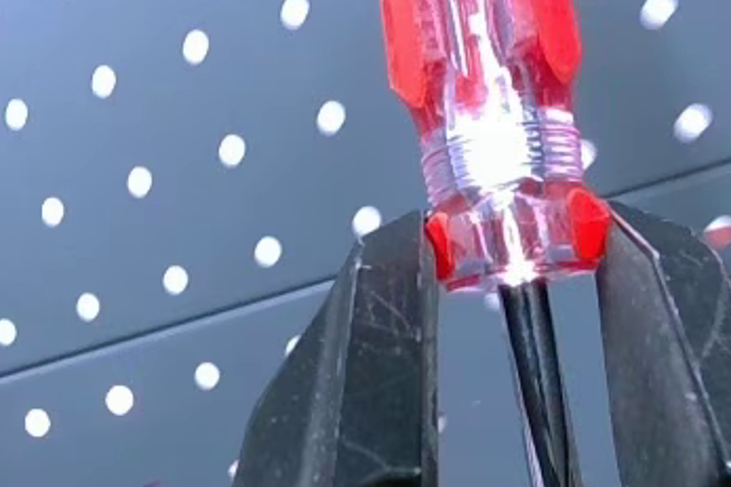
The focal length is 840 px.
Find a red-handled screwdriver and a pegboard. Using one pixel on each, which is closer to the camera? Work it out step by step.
Red-handled screwdriver: at (477, 9), depth ≈ 10.3 cm
Pegboard: at (93, 131), depth ≈ 19.4 cm
Comparison: 10.3 < 19.4
Closer to the camera: red-handled screwdriver
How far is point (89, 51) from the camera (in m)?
0.19
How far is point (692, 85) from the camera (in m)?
0.17
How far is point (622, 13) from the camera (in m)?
0.17
